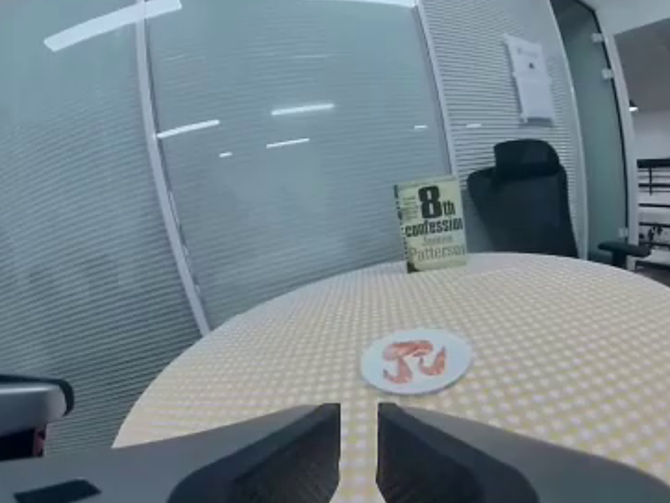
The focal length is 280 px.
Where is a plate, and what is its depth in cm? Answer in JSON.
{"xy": [411, 359], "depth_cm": 37.8}
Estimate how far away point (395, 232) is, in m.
1.090
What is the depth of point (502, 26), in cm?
109.6
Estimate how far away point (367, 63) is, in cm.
93.2
